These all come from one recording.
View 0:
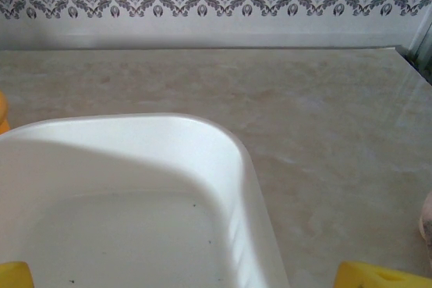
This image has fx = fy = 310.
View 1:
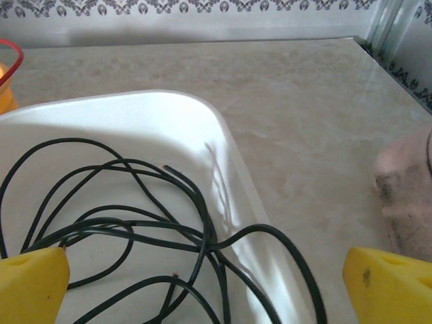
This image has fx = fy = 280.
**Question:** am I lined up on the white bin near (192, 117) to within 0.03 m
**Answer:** Yep

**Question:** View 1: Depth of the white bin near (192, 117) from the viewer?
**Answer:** 0.193 m

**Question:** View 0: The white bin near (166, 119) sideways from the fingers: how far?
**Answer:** Left 0.010 m

